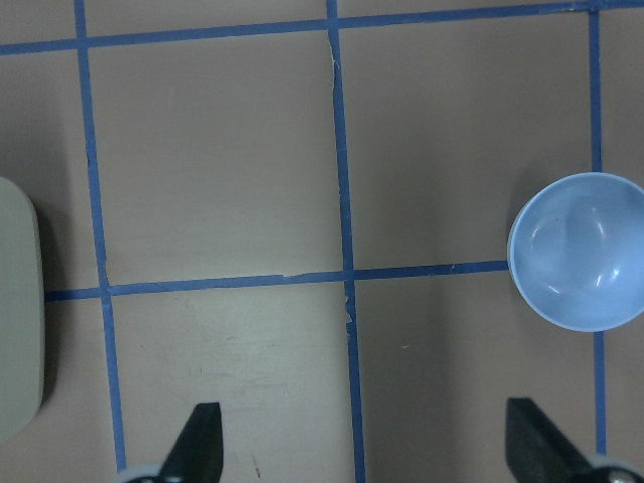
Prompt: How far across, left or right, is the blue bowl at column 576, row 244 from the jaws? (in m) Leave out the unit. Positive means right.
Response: 0.225

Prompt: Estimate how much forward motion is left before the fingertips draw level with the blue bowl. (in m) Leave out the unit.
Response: 0.292

